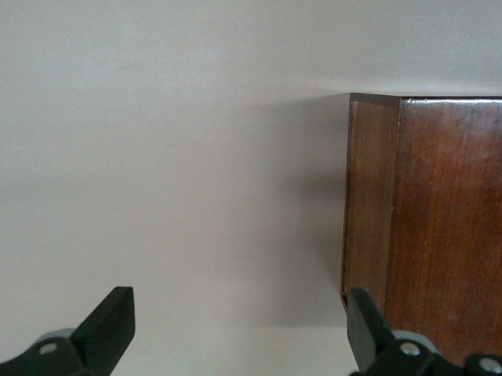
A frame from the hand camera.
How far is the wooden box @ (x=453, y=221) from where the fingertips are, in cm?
approximately 30.1cm
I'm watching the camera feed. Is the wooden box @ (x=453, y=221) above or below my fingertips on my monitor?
above
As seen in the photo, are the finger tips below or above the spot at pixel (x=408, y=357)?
above
